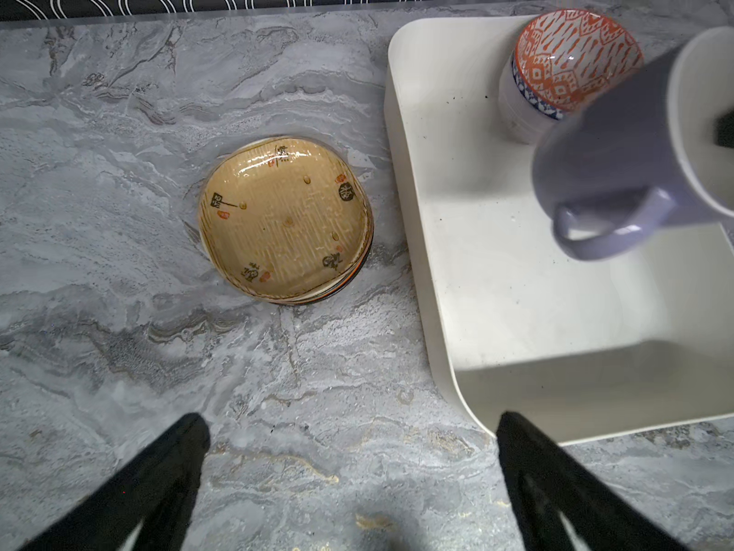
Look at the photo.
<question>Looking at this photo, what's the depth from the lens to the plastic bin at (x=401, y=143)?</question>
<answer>about 0.279 m</answer>
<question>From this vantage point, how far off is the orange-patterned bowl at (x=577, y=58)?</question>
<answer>about 0.332 m</answer>
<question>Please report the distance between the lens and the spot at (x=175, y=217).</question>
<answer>about 0.303 m</answer>
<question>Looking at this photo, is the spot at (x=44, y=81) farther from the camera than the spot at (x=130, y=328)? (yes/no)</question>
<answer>yes</answer>
